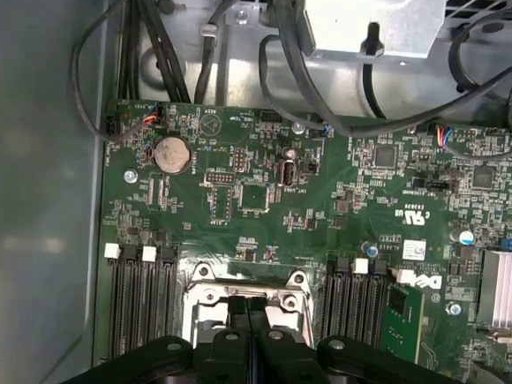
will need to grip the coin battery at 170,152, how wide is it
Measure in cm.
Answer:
2.0 cm
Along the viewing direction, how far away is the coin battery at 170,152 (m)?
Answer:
0.197 m
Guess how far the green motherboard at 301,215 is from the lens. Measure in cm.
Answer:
20.4 cm
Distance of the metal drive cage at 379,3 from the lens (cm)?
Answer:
11.8 cm
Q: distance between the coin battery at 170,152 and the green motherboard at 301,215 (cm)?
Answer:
8.3 cm
